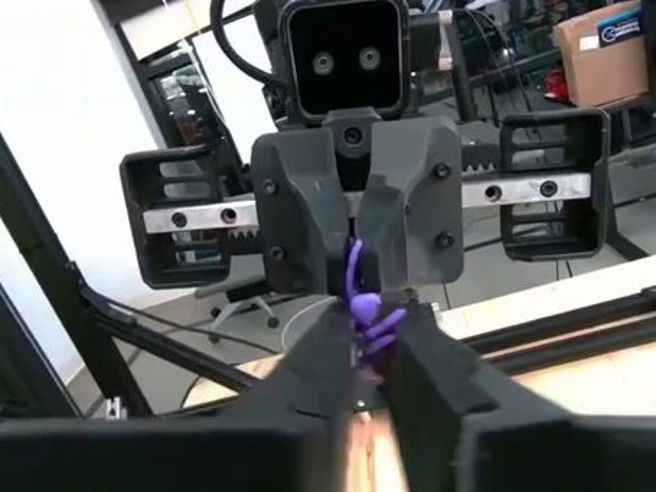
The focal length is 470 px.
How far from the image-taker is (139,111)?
11.385ft

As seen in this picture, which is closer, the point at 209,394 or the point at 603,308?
the point at 603,308

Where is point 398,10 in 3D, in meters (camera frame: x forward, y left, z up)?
(0.175, -0.027, 0.089)

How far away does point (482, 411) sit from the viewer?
0.059 m

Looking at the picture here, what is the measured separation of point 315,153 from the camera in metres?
0.164

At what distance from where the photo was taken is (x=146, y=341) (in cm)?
59.2

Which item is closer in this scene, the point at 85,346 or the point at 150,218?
the point at 150,218

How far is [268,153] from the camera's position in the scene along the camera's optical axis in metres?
0.168

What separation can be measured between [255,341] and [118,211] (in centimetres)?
149.4

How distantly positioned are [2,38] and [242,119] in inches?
62.35

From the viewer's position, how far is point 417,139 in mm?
160

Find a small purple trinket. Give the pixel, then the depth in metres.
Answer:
[364, 305], 0.103 metres

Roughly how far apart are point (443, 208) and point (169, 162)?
0.110 m

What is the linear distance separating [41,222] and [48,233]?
1.4 centimetres

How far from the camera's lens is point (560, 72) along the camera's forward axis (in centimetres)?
229.3

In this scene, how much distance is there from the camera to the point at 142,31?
3.410m

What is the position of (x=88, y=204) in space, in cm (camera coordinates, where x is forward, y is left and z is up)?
(315.4, 162.8, 28.5)

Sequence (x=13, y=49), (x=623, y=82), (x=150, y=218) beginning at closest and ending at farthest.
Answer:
(x=150, y=218) < (x=623, y=82) < (x=13, y=49)
